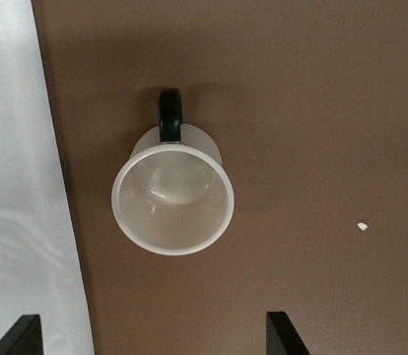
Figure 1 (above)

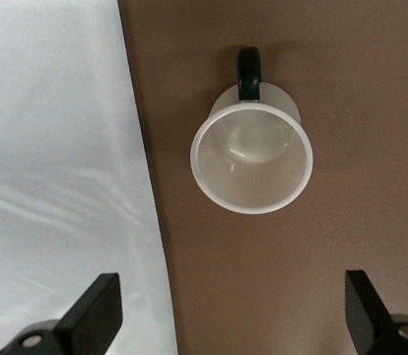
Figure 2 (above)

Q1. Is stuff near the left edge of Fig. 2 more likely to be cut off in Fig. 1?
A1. yes

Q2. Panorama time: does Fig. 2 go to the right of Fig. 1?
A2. no

